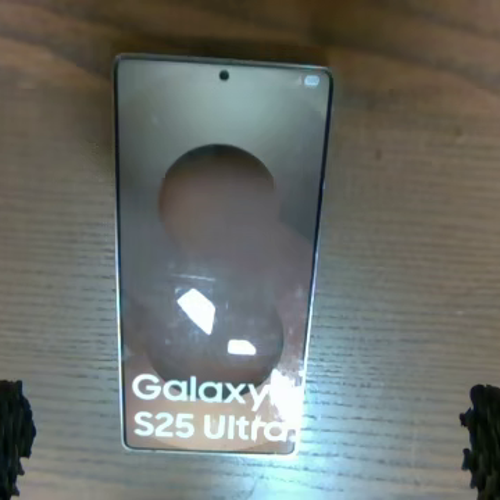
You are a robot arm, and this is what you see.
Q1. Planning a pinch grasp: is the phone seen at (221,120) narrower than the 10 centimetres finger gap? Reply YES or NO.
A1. YES

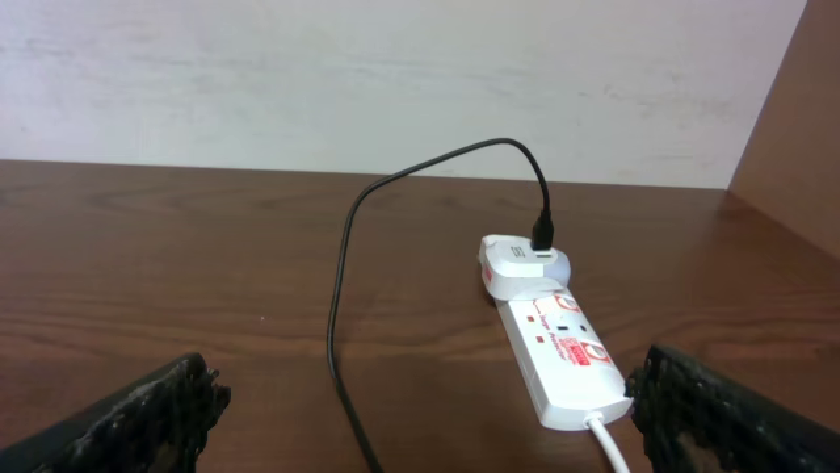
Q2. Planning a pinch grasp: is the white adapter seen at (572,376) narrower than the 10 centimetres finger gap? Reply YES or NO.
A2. YES

